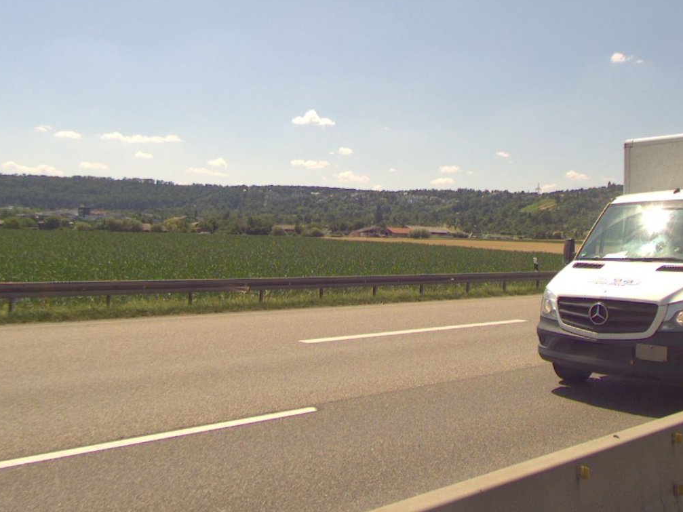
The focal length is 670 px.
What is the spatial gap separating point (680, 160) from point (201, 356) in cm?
690

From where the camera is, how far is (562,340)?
24.5ft

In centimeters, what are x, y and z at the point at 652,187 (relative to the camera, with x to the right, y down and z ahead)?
(426, -90, 909)

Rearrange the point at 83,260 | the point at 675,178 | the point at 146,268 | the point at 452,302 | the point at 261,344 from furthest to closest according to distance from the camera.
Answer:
1. the point at 83,260
2. the point at 146,268
3. the point at 452,302
4. the point at 261,344
5. the point at 675,178

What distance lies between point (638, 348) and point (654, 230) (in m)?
2.63

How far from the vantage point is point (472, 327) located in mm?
12776

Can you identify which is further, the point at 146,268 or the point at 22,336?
the point at 146,268

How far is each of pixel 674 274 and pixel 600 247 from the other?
1.46 meters

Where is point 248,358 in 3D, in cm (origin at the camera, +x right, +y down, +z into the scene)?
(-125, 133, 914)

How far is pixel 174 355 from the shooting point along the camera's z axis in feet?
30.9

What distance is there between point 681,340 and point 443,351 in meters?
4.04

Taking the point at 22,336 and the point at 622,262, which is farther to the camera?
the point at 22,336

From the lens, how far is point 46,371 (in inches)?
318

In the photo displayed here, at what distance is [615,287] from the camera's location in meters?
6.91

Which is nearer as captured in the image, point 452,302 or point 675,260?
point 675,260

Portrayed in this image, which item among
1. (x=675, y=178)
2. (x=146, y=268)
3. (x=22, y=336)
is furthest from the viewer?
(x=146, y=268)

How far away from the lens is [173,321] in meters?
13.7

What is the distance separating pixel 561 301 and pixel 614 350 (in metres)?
0.93

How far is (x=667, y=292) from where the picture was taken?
6.53 m

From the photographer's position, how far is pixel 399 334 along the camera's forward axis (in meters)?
11.7

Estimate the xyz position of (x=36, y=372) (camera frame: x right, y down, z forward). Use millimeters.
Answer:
(-3578, 1325, 8045)

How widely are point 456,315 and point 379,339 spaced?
4.33 m

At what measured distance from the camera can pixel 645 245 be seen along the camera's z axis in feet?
28.6
